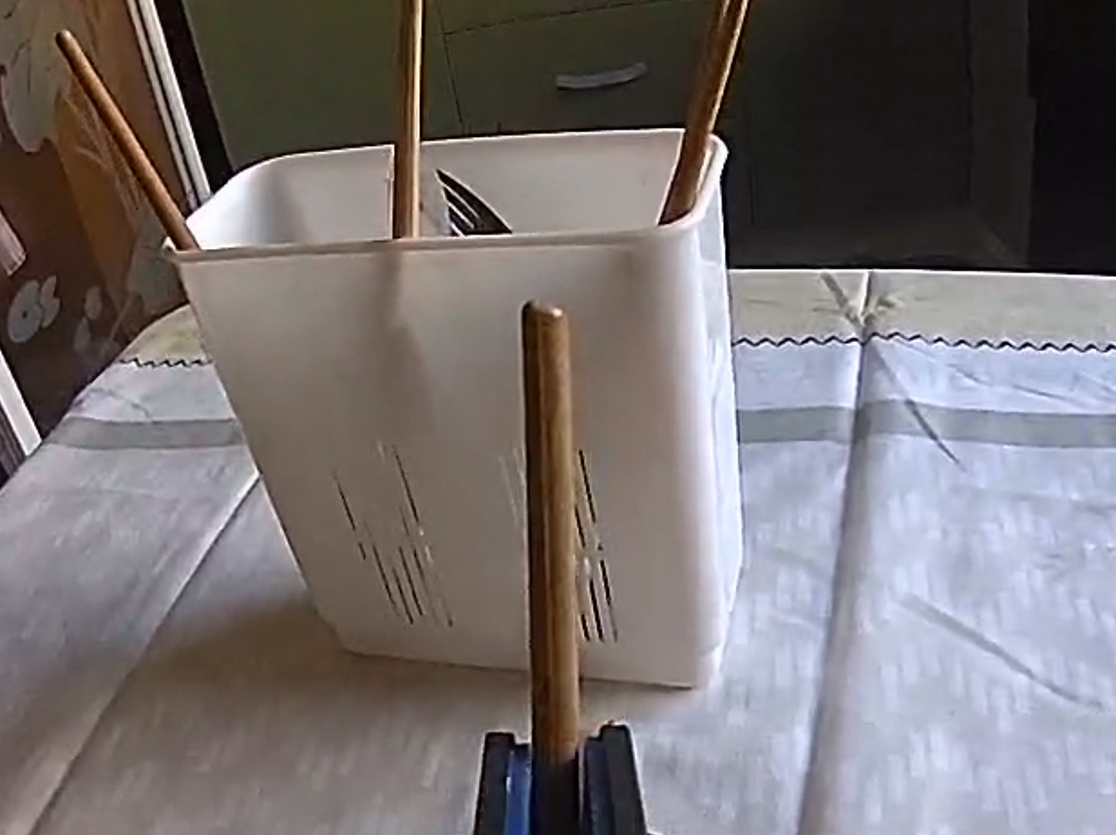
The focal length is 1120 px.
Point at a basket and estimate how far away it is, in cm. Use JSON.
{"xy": [360, 353], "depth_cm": 28.2}
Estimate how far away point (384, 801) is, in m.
0.33
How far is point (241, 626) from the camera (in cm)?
39.9
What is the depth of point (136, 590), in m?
0.43
